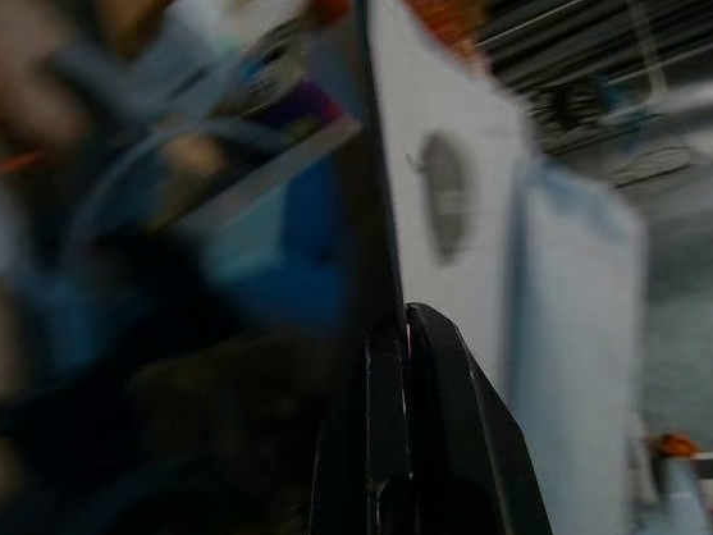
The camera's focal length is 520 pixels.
[INFO] the spot at column 490, row 393 range from camera (cm): 7.9
[INFO] the spot at column 48, row 81–the spot at column 82, row 346 distance (cm): 7.7
[INFO] closest to lens, the spot at column 432, row 256 or the spot at column 456, row 456: spot at column 456, row 456
[INFO] measured depth of the spot at column 82, row 346 (cm): 13.2
[INFO] nearer the camera, the spot at column 182, row 3 or the spot at column 99, row 298: spot at column 99, row 298
